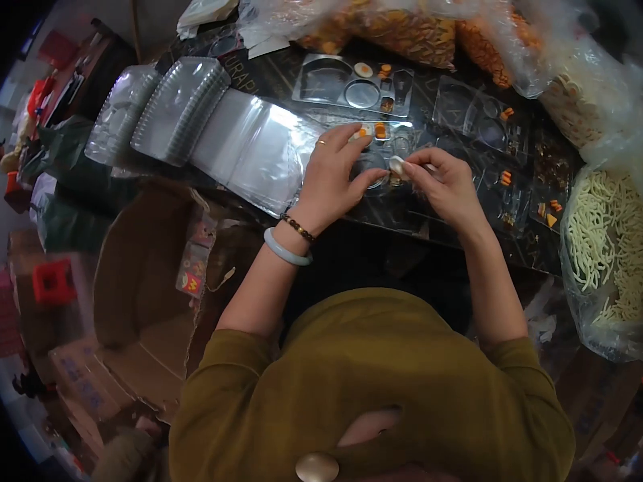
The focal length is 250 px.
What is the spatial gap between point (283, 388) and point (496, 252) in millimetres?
280

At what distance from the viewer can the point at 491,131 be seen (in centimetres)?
33.4

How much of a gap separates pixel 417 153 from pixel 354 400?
27.4 centimetres

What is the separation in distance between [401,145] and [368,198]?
10.6 centimetres

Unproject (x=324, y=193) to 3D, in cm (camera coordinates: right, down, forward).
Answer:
(0.3, -5.5, 28.2)

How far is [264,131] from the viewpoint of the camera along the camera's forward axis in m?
0.39

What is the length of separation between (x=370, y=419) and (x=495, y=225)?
359 millimetres

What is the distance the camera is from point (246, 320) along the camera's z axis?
0.30 metres

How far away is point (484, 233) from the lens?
24.3 cm

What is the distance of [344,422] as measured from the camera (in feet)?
0.51

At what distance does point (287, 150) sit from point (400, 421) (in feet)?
1.29

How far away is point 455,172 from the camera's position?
9.42 inches

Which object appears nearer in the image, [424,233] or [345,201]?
[345,201]

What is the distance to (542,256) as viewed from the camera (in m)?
0.32

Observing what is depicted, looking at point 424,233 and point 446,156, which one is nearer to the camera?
point 446,156

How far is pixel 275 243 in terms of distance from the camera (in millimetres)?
300

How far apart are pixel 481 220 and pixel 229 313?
34.6cm

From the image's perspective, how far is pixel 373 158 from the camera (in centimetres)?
37.0

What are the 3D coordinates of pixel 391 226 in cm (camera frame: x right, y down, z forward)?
(10.8, -2.2, 37.0)

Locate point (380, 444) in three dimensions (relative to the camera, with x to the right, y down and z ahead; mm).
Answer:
(40, 154, 134)
